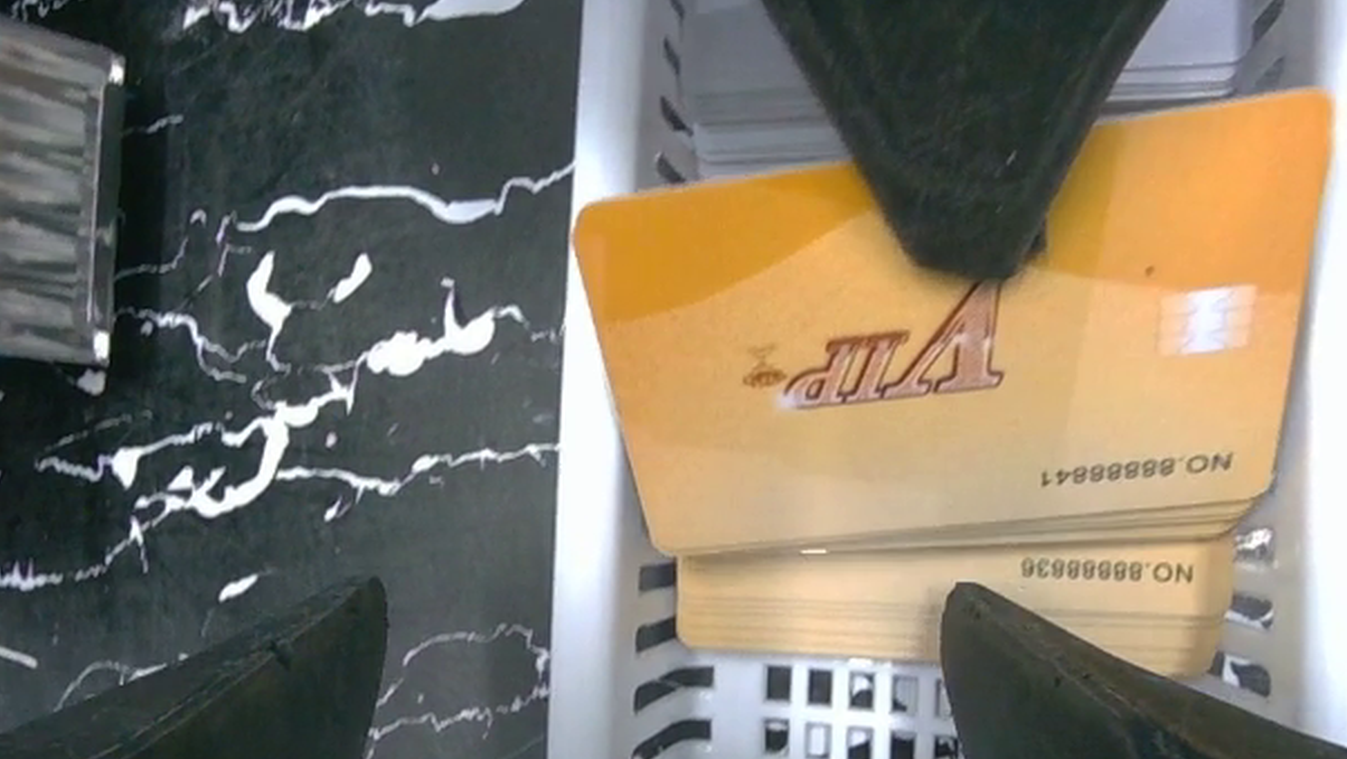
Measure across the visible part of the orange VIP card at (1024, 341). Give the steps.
Physical size ~ 8.6 cm
Opposite edges: (615, 405), (1301, 299)
Size in pixels = sqrt((1301 - 615)**2 + (405 - 299)**2) = 694 px
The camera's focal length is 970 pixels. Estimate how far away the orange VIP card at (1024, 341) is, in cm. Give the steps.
Distance from the camera = focal length * physical size / size in pixels = 970 * 8.6 / 694 = 12.0 cm
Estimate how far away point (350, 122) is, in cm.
20.1
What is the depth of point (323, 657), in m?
0.12
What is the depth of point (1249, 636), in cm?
13.6
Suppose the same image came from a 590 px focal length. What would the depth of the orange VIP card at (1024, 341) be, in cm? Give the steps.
Distance from the camera = focal length * physical size / size in pixels = 590 * 8.6 / 694 = 7.3 cm
